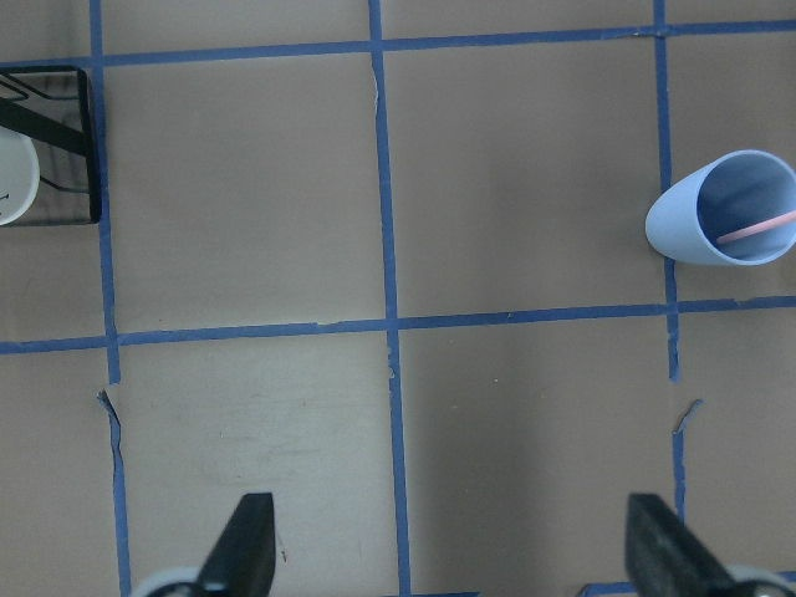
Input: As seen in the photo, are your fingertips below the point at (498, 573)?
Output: No
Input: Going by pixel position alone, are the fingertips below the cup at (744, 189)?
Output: Yes
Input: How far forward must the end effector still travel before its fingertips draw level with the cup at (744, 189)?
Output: Approximately 29.2 cm
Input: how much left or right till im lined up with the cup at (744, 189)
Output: 24.5 cm right
